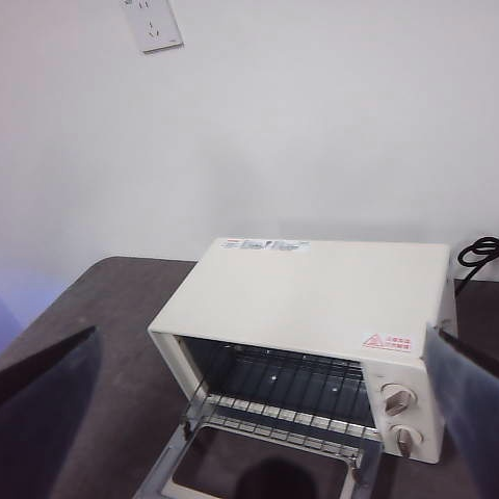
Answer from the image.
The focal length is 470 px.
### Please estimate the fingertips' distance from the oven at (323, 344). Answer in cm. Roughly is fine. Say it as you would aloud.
Forty-one centimetres.

